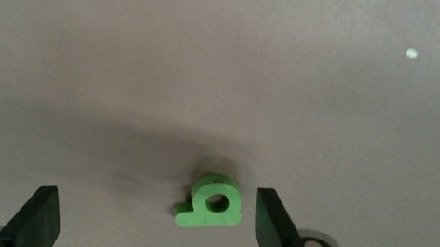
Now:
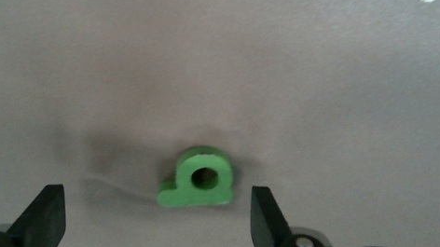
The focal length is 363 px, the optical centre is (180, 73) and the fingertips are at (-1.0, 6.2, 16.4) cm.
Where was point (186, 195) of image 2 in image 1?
[201, 217]
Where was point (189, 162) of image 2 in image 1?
[203, 189]
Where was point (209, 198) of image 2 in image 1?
[220, 220]
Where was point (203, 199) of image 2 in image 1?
[215, 220]
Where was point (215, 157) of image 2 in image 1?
[226, 185]
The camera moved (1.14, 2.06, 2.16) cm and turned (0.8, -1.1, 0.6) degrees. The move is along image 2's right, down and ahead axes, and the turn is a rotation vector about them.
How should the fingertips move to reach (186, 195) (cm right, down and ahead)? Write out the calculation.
In image 1: (201, 217)
Lens distortion: small
With the camera's turn undone = (201, 217) rotated by (-0.8, 1.1, -0.6) degrees = (210, 223)
Disparity in y = 223 - 195 = 28 px
Pixels from centre = 223 - 73 = 150 px
Depth = (focal length * move down - pixels from centre * move ahead) / disparity = (363 * 2.06 - 150 * 2.16) / 28 = (747.78 - 324) / 28 = 423.78 / 28 = 15.1 cm
Right of the camera = (x - centre x) * depth / focal length = (186 - 180) * 15.1 / 363 = 0.2 cm
Down from the camera = (y - centre y) * depth / focal length = (195 - 73) * 15.1 / 363 = 5.1 cm
Offset = (right, down, depth) - fingertips = (0.2, 5.1, 15.1) - (-1.0, 6.2, 16.4) = (1.2, -1.1, -1.3) cm
If I closed now, would that point be between the fingertips? maybe
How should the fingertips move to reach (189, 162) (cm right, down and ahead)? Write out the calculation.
In image 1: (203, 189)
Lens distortion: small
With the camera's turn undone = (203, 189) rotated by (-0.8, 1.1, -0.6) degrees = (211, 194)
Disparity in y = 194 - 162 = 32 px
Pixels from centre = 194 - 73 = 121 px
Depth = (focal length * move down - pixels from centre * move ahead) / disparity = (363 * 2.06 - 121 * 2.16) / 32 = (747.78 - 261.36) / 32 = 486.42 / 32 = 15.2 cm
Right of the camera = (x - centre x) * depth / focal length = (189 - 180) * 15.2 / 363 = 0.4 cm
Down from the camera = (y - centre y) * depth / focal length = (162 - 73) * 15.2 / 363 = 3.7 cm
Offset = (right, down, depth) - fingertips = (0.4, 3.7, 15.2) - (-1.0, 6.2, 16.4) = (1.4, -2.5, -1.2) cm
If I closed now, would that point be between the fingertips? no
